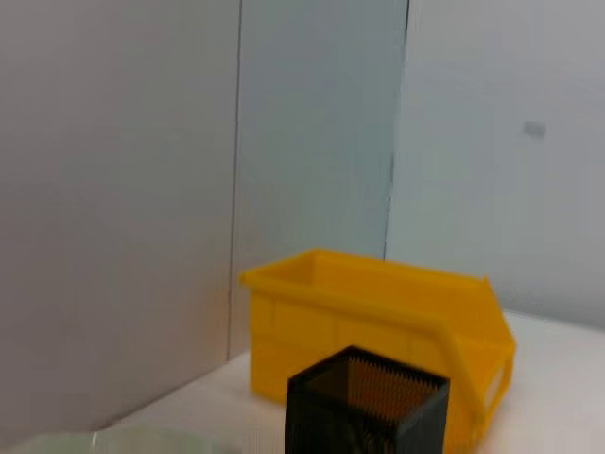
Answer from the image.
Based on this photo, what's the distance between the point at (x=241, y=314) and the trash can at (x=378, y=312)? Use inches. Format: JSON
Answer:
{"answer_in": 8.3}
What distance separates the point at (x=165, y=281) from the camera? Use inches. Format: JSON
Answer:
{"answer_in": 20.1}
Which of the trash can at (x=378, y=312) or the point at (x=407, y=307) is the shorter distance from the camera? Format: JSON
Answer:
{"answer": "trash can at (x=378, y=312)"}
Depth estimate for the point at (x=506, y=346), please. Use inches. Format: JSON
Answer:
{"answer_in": 21.1}
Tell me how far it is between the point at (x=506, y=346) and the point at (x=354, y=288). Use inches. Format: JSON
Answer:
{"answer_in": 6.1}
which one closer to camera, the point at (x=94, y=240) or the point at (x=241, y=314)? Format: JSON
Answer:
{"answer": "point at (x=94, y=240)"}
